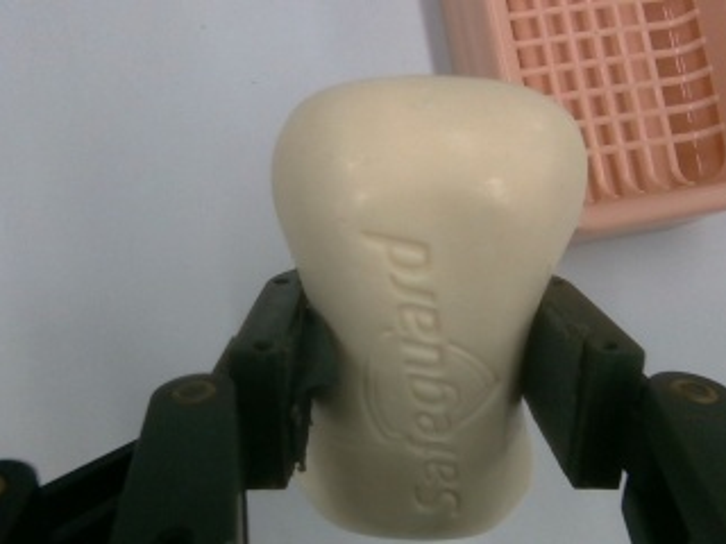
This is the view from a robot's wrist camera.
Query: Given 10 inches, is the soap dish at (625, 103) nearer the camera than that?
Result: yep
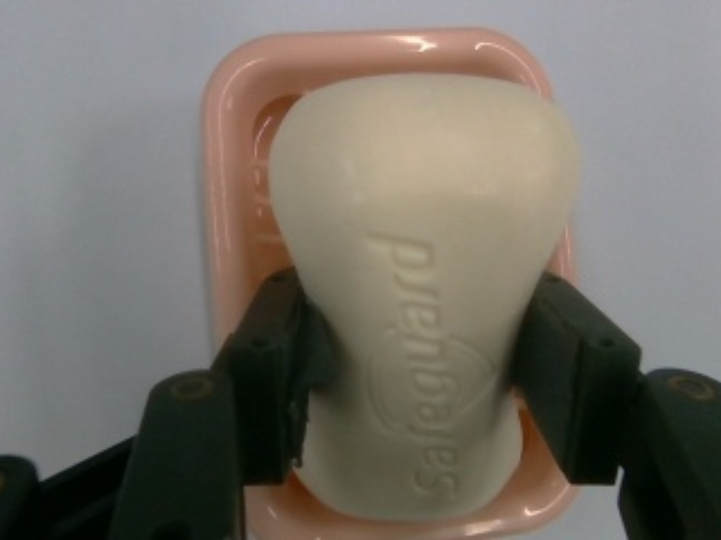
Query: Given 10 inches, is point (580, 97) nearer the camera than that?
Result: yep
